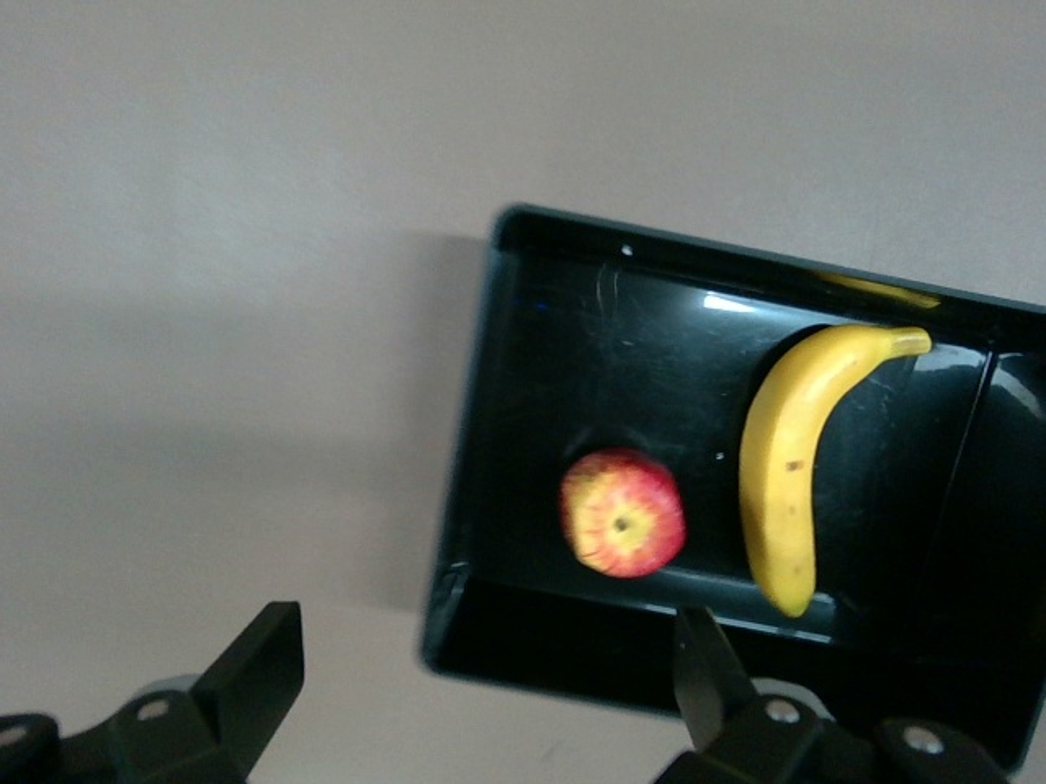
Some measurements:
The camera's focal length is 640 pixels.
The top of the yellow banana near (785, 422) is 1.6 inches above the work surface.
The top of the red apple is 2.6 inches above the work surface.
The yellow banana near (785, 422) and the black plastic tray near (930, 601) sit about 6.7 inches from each other.
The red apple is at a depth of 13.6 inches.
